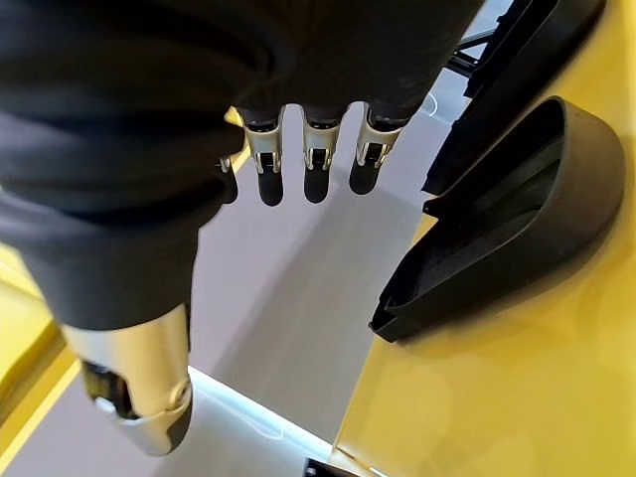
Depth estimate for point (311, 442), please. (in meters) 0.677m.
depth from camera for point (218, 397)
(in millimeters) Point (218, 397) sits about 687mm away.
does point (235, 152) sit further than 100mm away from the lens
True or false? False
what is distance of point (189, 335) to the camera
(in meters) Roughly 0.080m.
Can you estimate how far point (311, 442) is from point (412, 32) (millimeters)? Around 762mm.
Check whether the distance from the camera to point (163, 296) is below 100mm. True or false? True
